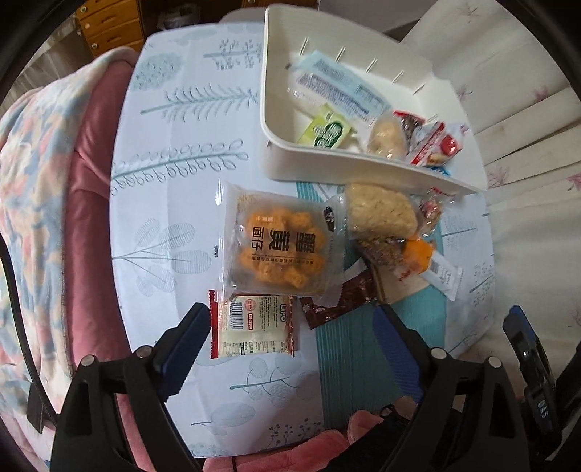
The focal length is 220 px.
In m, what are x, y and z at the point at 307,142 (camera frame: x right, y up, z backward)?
(0.019, 0.113, -0.224)

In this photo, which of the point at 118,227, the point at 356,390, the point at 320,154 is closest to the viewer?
the point at 320,154

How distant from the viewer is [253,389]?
0.208 meters

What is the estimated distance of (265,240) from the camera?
0.184m

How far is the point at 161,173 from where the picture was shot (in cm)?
20.2

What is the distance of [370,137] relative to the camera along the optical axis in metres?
0.234

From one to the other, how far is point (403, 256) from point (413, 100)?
316 mm

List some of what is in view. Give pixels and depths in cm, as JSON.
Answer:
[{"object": "red-white packet", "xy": [254, 324], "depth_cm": 20.2}, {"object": "leaf-print tablecloth", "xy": [175, 203], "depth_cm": 20.5}, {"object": "blue packet", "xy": [337, 88], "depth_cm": 22.9}, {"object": "orange-white bar", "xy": [432, 262], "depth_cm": 24.1}, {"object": "brown wrapper", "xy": [337, 298], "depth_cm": 20.6}, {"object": "green packet", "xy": [325, 129], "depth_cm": 22.1}]

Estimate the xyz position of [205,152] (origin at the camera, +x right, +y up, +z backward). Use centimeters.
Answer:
(-9.1, 10.2, -21.6)

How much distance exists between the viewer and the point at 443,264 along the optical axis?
24.5 centimetres

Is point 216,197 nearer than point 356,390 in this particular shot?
Yes

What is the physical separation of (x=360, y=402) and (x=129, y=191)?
38.4cm

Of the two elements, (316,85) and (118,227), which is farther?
(316,85)

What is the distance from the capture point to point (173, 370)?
0.216 feet

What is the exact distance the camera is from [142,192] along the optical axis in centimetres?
19.6

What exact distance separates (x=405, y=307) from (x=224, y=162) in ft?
0.936

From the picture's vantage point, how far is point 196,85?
216 millimetres

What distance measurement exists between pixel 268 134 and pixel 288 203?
6.8 centimetres
